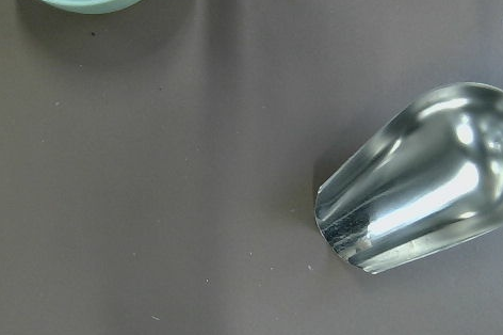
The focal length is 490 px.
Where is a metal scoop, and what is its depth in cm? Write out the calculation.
Pixel: (427, 178)
Endpoints: (427, 94), (480, 236)
Size in pixels = √((480 - 427)² + (236 - 94)²) = 152 px
Real size ≈ 9.9 cm
Distance = focal length × real size / size in pixels = 490 × 9.9 / 152 = 31.9 cm
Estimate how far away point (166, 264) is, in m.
0.361
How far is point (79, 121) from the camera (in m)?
0.366
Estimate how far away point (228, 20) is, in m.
0.361
